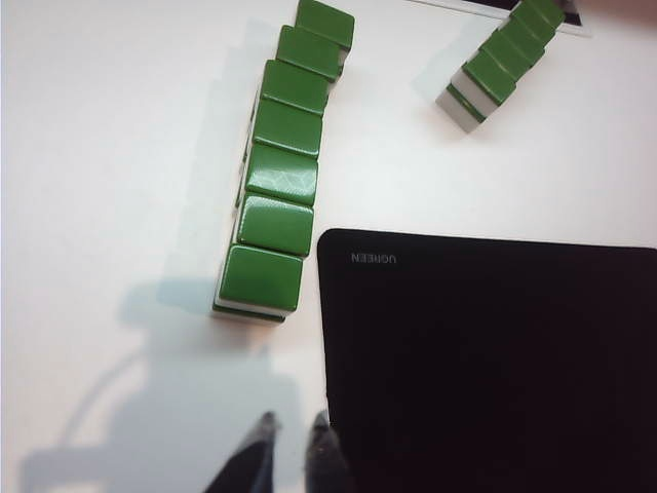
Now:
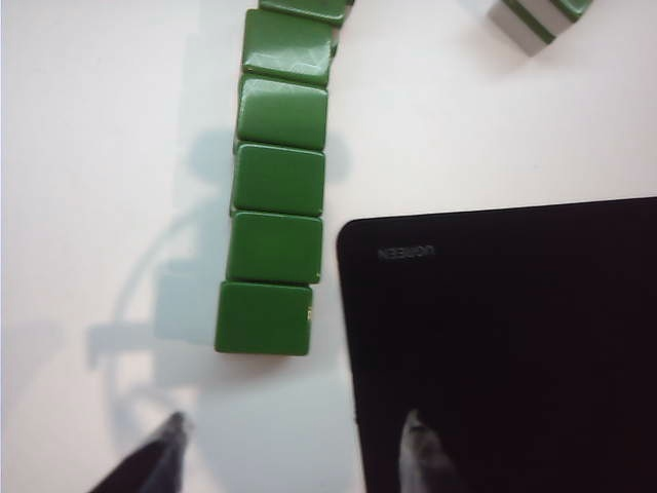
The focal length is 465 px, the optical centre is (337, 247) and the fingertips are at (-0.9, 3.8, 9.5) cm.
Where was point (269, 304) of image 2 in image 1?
[268, 265]
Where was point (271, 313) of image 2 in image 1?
[269, 273]
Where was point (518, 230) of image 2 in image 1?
[462, 254]
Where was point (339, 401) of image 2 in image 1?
[312, 376]
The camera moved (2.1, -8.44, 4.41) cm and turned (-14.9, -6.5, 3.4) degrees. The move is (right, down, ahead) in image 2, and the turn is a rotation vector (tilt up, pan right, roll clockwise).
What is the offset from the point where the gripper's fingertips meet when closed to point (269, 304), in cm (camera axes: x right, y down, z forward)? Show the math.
In image 1: (268, 265)
Lens distortion: small
Corrected for the turn = (268, 265) rotated by (14.9, 6.5, -3.4) degrees = (318, 145)
Shift in y = 145 − 304 = -159 px
Pixels from centre = 145 − 247 = -102 px
Depth = (focal length × move down − pixels from centre × move ahead) ÷ shift = (465 × (-8.44) − (-102) × 4.41) ÷ (-159) = (-3924.6 − (-449.82)) ÷ (-159) = -3474.78 ÷ (-159) = 21.9 cm
Right of the camera = (x − centre x) × depth ÷ focal length = (269 − 337) × 21.9 ÷ 465 = -3.2 cm
Down from the camera = (y − centre y) × depth ÷ focal length = (304 − 247) × 21.9 ÷ 465 = 2.7 cm
From the fingertips = (right, down, depth) − fingertips = (-3.2, 2.7, 21.9) − (-0.9, 3.8, 9.5) = (-2.3, -1.1, 12.4) cm
Would the fingertips close on that exact spot? no
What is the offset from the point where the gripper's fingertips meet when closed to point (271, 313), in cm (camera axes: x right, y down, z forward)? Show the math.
In image 1: (269, 273)
Lens distortion: small
Corrected for the turn = (269, 273) rotated by (14.9, 6.5, -3.4) degrees = (320, 153)
Shift in y = 153 − 313 = -160 px
Pixels from centre = 153 − 247 = -94 px
Depth = (focal length × move down − pixels from centre × move ahead) ÷ shift = (465 × (-8.44) − (-94) × 4.41) ÷ (-160) = (-3924.6 − (-414.54)) ÷ (-160) = -3510.06 ÷ (-160) = 21.9 cm
Right of the camera = (x − centre x) × depth ÷ focal length = (271 − 337) × 21.9 ÷ 465 = -3.1 cm
Down from the camera = (y − centre y) × depth ÷ focal length = (313 − 247) × 21.9 ÷ 465 = 3.1 cm
From the fingertips = (right, down, depth) − fingertips = (-3.1, 3.1, 21.9) − (-0.9, 3.8, 9.5) = (-2.2, -0.7, 12.4) cm
Would the fingertips close on that exact spot? no
